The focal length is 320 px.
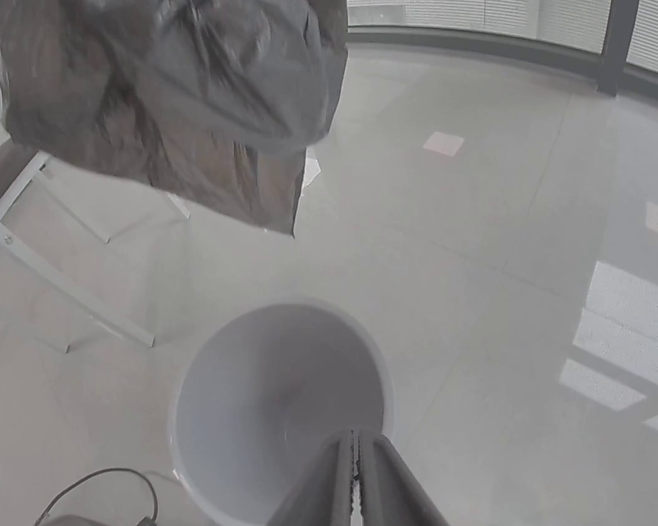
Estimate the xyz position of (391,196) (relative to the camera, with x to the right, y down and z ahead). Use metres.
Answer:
(0.153, -0.165, 0.776)

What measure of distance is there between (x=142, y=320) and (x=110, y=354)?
0.446ft

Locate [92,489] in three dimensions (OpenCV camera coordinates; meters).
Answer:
(-0.569, 0.530, 0.556)

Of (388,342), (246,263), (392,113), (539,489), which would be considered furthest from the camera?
(392,113)

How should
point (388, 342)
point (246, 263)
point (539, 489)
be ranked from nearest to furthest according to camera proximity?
point (539, 489) → point (388, 342) → point (246, 263)

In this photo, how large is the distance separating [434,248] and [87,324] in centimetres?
100.9

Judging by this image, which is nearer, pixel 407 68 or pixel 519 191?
pixel 519 191

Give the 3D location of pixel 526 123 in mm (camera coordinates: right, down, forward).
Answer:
(568, -407, 787)

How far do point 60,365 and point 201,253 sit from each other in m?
0.585

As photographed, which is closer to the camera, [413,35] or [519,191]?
[519,191]

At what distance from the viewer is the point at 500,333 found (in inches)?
20.40

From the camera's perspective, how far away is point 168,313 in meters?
0.774

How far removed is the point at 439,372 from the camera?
51.7 cm

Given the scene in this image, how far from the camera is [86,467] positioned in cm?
59.2

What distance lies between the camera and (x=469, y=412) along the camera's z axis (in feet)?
1.528

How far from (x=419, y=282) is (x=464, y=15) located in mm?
1032

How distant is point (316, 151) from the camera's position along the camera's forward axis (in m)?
0.968

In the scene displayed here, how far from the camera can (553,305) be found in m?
0.509

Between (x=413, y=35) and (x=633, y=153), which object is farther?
(x=413, y=35)

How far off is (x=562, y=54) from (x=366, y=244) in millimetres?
949

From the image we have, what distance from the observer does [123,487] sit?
1.796ft

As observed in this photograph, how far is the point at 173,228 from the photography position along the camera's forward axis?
96.1 centimetres

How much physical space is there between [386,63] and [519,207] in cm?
93.1
